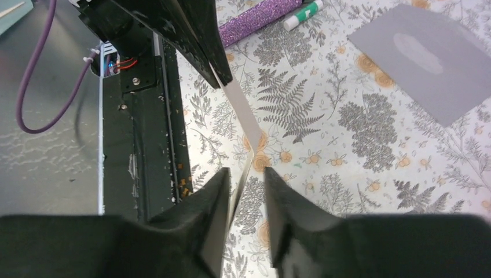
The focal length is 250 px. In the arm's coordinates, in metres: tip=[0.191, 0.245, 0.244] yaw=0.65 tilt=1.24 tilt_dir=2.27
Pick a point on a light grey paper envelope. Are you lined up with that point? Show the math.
Light grey paper envelope: at (421, 47)
Where the gripper would land if lowered vertically: (270, 211)
Offset right in the picture ≈ 0.269 m
Offset up in the picture ≈ 0.266 m
Picture right, in the arm's axes = (cos(yaw), sin(yaw)) = (cos(0.65), sin(0.65)) = (0.796, 0.605)
Picture up, in the arm's axes = (-sin(yaw), cos(yaw)) = (-0.605, 0.796)
Move = offset right * picture right + offset up * picture up = 0.269 * (0.796, 0.605) + 0.266 * (-0.605, 0.796) = (0.053, 0.374) m
New position = tip + move = (0.191, 0.245) + (0.053, 0.374) = (0.244, 0.619) m
Distance to move = sqrt(0.053^2 + 0.374^2) = 0.378 m
Lined up (within 0.02 m)? 0.378 >= 0.02, so no
